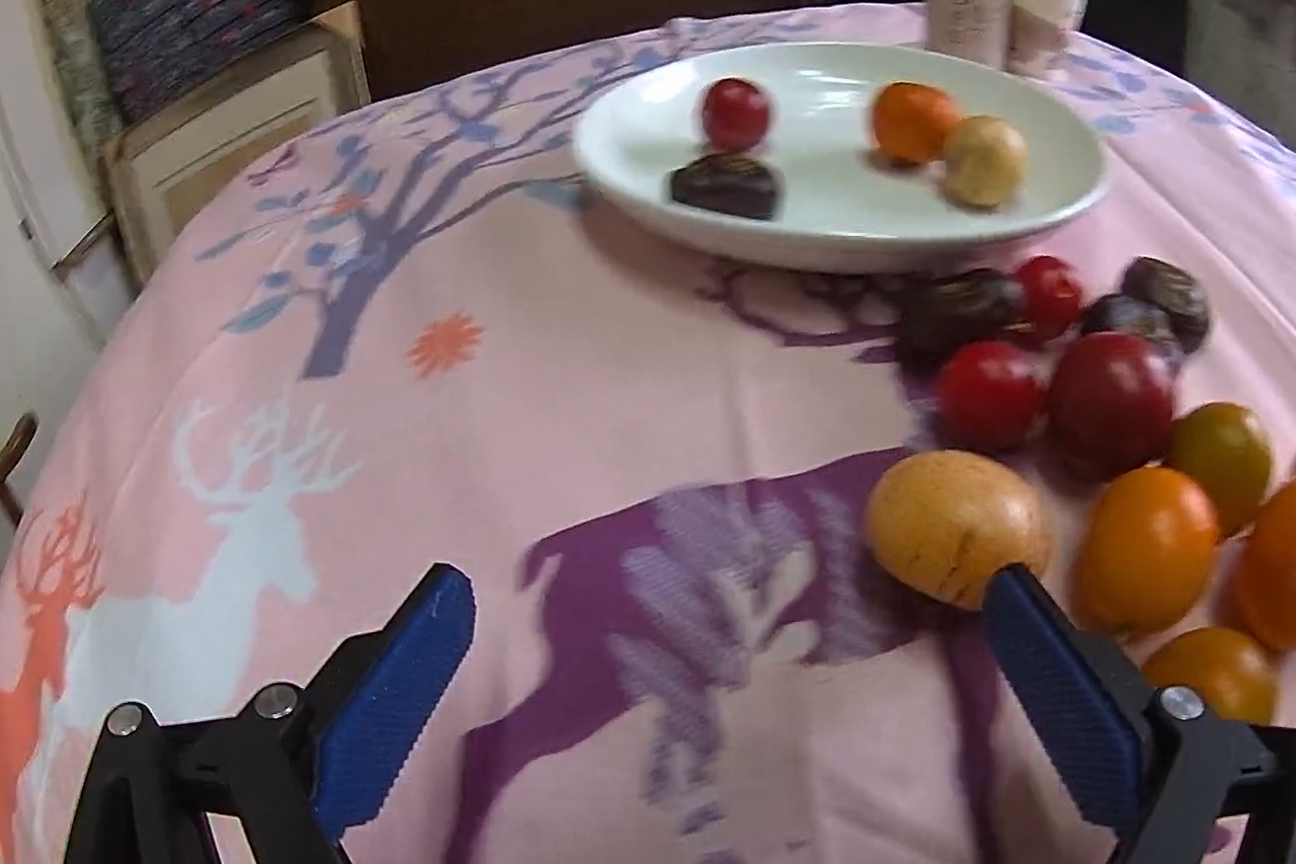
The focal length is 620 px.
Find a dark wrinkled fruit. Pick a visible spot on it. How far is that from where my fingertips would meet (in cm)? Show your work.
Where the fingertips would meet: at (725, 560), depth ≈ 13.1 cm
Dark wrinkled fruit: at (732, 185), depth ≈ 23.1 cm
Ahead = object depth − fingertip depth = 23.1 − 13.1 = 10.0 cm
Right of the fingertips ≈ 0.3 cm
Down from the fingertips ≈ -11.7 cm
Total distance = √(ahead² + right² + down²) = √(10.0² + 0.3² + (-11.7)²) = 15.4 cm
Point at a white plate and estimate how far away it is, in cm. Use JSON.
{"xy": [822, 208], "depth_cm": 25.8}
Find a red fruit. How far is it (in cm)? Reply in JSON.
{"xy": [990, 395], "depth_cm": 15.6}
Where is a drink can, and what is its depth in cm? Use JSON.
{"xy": [968, 11], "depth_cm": 36.2}
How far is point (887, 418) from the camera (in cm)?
18.2
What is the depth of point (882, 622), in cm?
13.9
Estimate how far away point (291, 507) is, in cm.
17.3
